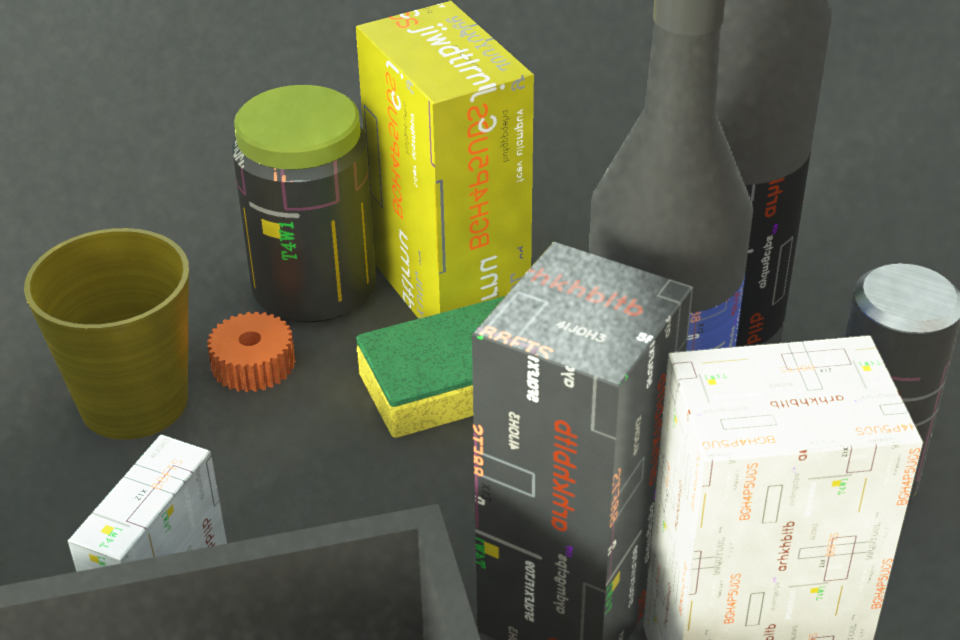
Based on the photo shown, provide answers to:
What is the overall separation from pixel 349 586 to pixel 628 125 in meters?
0.548

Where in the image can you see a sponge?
(422, 368)

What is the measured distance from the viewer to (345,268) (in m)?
0.904

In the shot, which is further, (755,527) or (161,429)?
(161,429)

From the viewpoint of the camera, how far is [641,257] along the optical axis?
26.70 inches

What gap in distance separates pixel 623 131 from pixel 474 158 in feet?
0.935

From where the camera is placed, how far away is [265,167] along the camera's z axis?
2.812 ft

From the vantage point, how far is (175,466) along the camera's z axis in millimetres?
724

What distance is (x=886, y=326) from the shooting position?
0.718 metres

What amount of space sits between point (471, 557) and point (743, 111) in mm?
268

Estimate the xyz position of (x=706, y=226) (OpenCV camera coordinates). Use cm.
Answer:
(10.2, -4.2, 67.0)

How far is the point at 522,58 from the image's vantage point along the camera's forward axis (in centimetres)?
117.7

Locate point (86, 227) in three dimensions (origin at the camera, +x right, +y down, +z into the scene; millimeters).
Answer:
(-267, -63, 1008)

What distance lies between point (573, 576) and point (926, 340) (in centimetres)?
20.8

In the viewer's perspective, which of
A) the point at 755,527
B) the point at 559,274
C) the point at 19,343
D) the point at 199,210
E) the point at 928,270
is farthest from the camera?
the point at 199,210

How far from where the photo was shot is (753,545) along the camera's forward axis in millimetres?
613

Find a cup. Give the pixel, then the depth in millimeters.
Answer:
(124, 357), 799 millimeters

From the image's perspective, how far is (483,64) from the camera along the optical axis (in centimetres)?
82.8

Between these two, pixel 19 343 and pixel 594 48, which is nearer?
pixel 19 343
